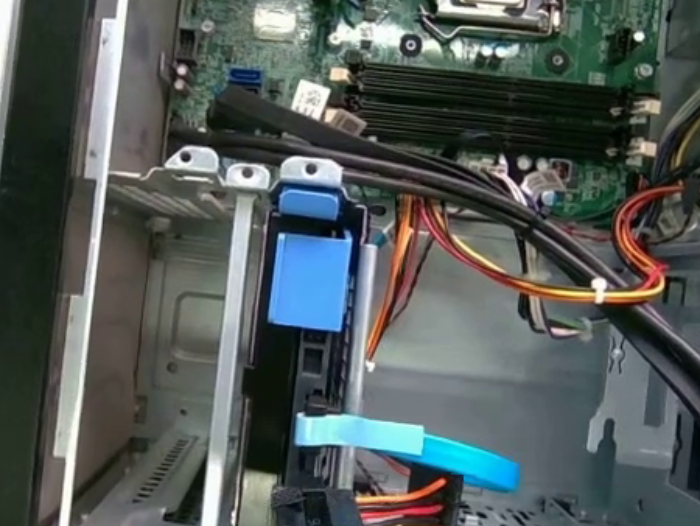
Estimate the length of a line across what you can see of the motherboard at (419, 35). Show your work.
Real size ≈ 24.5 cm
Edges: (181, 11), (656, 59)
Size in the image = √((656 − 181)² + (59 − 11)²) = 477 px
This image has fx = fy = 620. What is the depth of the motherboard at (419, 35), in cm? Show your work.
Distance from the camera = focal length × real size / size in the image = 620 × 24.5 / 477 = 31.8 cm
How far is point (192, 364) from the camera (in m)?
0.327
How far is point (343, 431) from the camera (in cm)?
16.5
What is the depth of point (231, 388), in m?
0.177
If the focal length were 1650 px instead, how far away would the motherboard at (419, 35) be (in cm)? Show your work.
Distance from the camera = focal length × real size / size in the image = 1650 × 24.5 / 477 = 84.7 cm
